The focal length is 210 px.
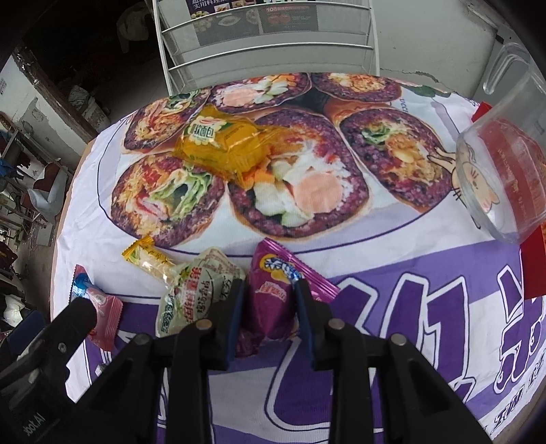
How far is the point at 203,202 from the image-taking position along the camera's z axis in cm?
17.7

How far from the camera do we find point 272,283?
0.363 feet

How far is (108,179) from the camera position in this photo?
0.692 feet

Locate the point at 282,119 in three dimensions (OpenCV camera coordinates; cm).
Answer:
(1.3, -11.7, 19.8)

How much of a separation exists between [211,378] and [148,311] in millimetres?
77

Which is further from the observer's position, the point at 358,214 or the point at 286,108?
the point at 286,108

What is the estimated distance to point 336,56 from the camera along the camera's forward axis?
39.5 cm

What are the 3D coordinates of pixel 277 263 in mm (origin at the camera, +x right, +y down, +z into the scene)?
(4, 20, 128)

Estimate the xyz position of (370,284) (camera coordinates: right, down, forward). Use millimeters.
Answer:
(72, 39, 136)

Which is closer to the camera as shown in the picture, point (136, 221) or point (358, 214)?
point (358, 214)

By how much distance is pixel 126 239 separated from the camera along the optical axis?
17.4cm

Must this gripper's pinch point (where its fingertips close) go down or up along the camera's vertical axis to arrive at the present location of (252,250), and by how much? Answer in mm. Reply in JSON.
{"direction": "up", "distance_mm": 22}

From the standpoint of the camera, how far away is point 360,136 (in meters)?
0.179

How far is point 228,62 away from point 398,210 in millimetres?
547

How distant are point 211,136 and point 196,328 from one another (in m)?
0.135

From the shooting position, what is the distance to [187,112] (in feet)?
0.750

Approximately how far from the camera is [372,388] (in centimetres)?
10.8

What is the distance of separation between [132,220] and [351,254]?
0.677ft

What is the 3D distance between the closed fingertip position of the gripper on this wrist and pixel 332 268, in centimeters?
4.7

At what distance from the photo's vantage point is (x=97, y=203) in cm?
20.1

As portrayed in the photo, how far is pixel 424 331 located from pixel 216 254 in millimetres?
168

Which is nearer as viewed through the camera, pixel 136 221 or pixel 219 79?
pixel 136 221

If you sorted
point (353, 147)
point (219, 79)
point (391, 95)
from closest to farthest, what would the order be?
point (353, 147) → point (391, 95) → point (219, 79)

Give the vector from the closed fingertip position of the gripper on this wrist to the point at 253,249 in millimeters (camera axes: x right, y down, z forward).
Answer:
(-14, -22, 27)

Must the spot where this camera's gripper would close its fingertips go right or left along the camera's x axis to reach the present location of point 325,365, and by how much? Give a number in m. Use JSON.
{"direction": "right", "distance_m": 0.019}

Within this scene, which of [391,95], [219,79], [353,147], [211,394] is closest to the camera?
[211,394]
